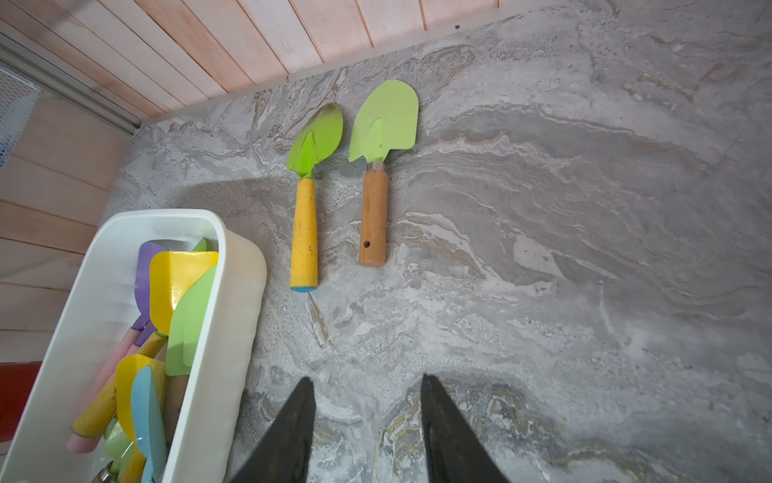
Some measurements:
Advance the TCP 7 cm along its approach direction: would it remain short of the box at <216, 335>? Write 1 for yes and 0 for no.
1
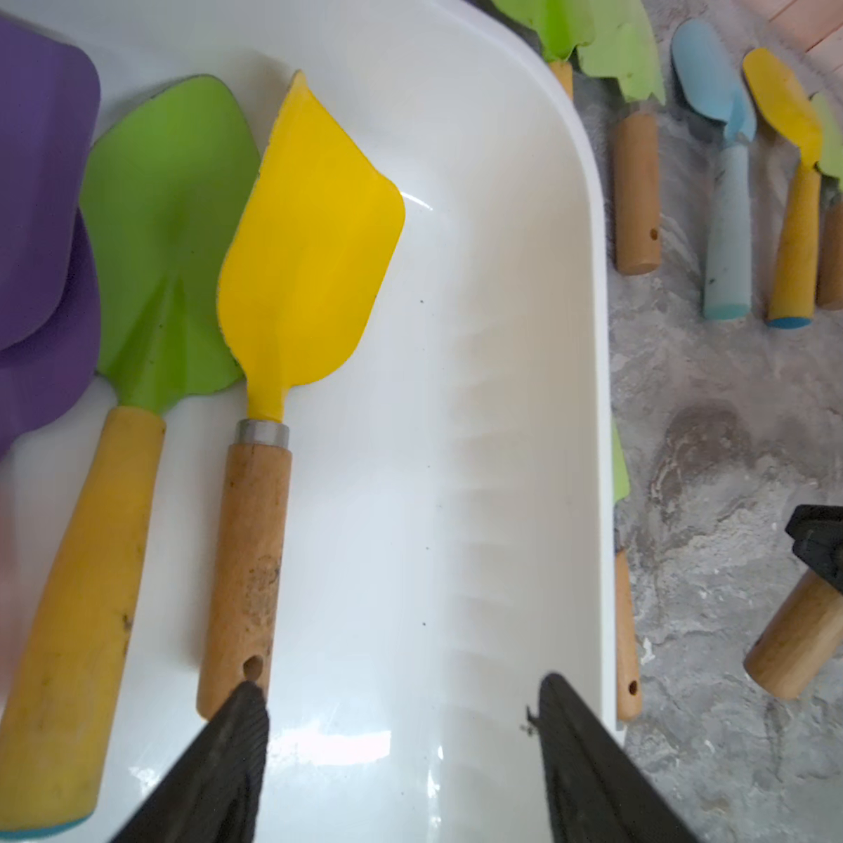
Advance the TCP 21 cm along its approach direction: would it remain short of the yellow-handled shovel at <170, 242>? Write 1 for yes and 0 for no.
0
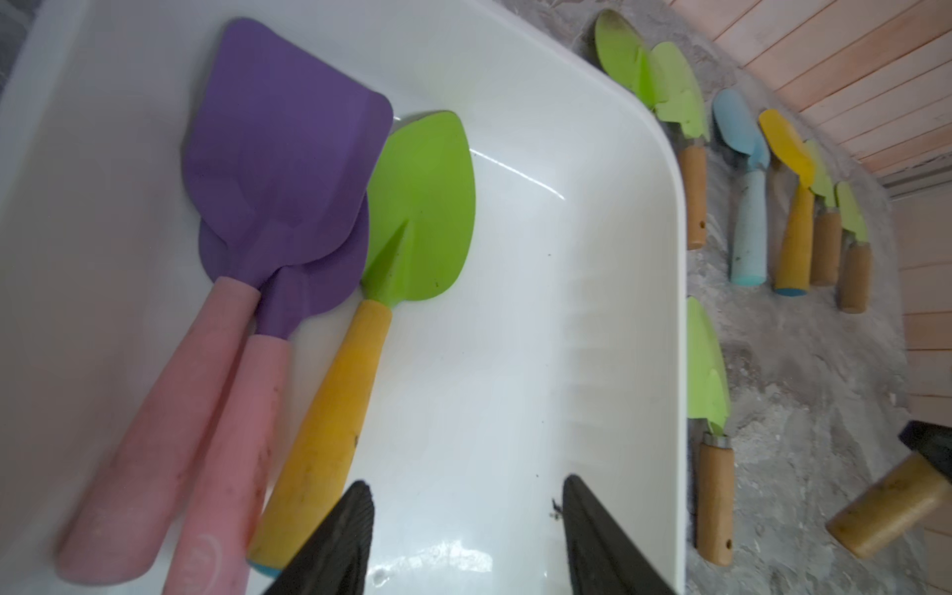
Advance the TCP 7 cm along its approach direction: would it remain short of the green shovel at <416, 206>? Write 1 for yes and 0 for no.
1
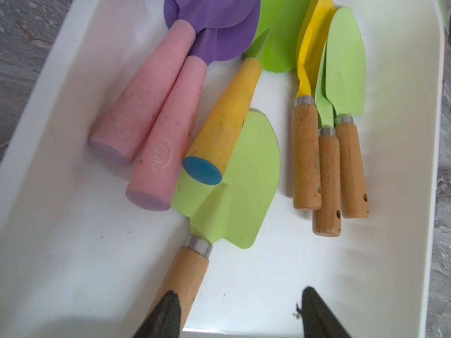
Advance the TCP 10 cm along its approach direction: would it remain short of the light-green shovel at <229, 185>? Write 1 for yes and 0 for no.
0
